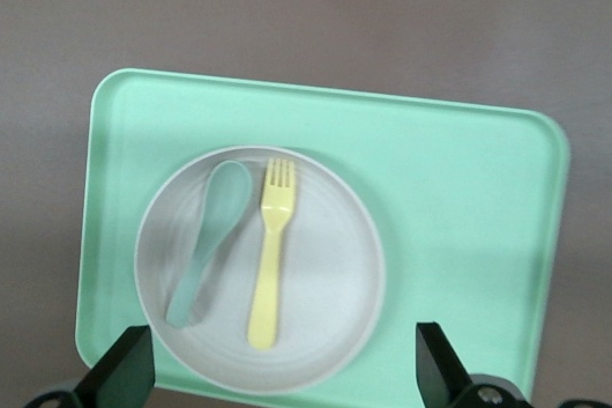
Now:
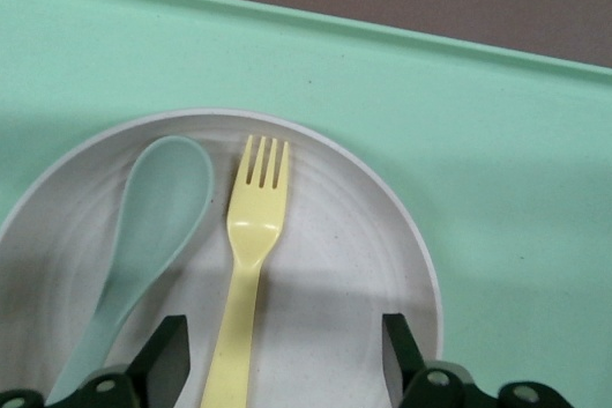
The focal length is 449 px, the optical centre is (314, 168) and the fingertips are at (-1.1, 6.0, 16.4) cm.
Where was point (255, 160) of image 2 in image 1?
[275, 171]
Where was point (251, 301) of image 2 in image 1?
[276, 250]
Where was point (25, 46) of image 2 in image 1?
[153, 113]
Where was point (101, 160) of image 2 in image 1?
[193, 174]
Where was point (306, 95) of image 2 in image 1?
[304, 132]
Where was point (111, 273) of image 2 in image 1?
[200, 235]
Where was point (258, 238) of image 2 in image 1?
[278, 216]
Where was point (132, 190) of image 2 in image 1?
[209, 191]
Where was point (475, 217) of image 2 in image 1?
[412, 202]
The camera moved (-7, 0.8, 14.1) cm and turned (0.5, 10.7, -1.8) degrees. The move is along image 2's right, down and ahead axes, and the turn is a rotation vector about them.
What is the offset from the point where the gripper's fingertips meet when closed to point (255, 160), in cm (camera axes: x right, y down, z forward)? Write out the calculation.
Same point in image 1: (275, 171)
Lens distortion: small
Without the rotation = (275, 171) rotated by (-0.5, -10.7, 1.8) degrees = (188, 172)
Parallax in x = 188 - 255 = -67 px
Pixels from centre = 188 - 314 = -126 px
Depth = (focal length · move right - pixels from centre · move ahead) / parallax = (449 · (-7) - (-126) · 14.1) / (-67) = (-3143 - (-1776.6)) / (-67) = -1366.4 / (-67) = 20.4 cm
Right of the camera = (x - centre x) · depth / focal length = (255 - 314) · 20.4 / 449 = -2.7 cm
Down from the camera = (y - centre y) · depth / focal length = (160 - 168) · 20.4 / 449 = -0.4 cm
Offset = (right, down, depth) - fingertips = (-2.7, -0.4, 20.4) - (-1.1, 6.0, 16.4) = (-1.6, -6.4, 4.0) cm
Between the fingers? no
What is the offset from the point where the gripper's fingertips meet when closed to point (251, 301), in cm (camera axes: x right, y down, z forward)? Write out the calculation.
Same point in image 1: (276, 250)
Lens distortion: small
Without the rotation = (276, 250) rotated by (-0.5, -10.7, 1.8) degrees = (186, 254)
Parallax in x = 186 - 251 = -65 px
Pixels from centre = 186 - 314 = -128 px
Depth = (focal length · move right - pixels from centre · move ahead) / parallax = (449 · (-7) - (-128) · 14.1) / (-65) = (-3143 - (-1804.8)) / (-65) = -1338.2 / (-65) = 20.6 cm
Right of the camera = (x - centre x) · depth / focal length = (251 - 314) · 20.6 / 449 = -2.9 cm
Down from the camera = (y - centre y) · depth / focal length = (301 - 168) · 20.6 / 449 = 6.1 cm
Offset = (right, down, depth) - fingertips = (-2.9, 6.1, 20.6) - (-1.1, 6.0, 16.4) = (-1.8, 0.1, 4.2) cm
Between the fingers? no
